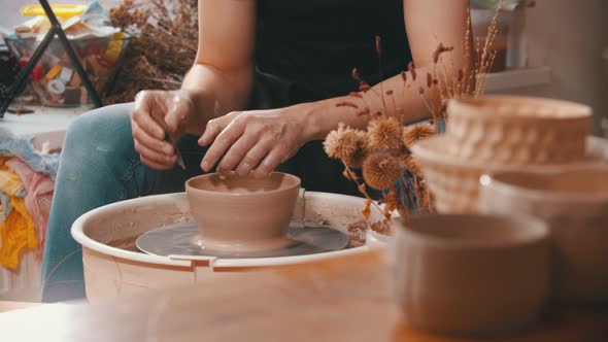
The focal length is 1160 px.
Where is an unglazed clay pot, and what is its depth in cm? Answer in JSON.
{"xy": [470, 272], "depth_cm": 101.7}
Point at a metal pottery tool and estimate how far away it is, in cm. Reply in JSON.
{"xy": [169, 137], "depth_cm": 185.8}
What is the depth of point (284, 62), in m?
2.169
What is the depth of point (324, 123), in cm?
186.5
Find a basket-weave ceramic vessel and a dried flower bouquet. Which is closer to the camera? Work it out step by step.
Basket-weave ceramic vessel: at (517, 130), depth ≈ 111.1 cm
Dried flower bouquet: at (397, 136), depth ≈ 146.2 cm
Comparison: 111.1 < 146.2
Closer: basket-weave ceramic vessel
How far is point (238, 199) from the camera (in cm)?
171.4
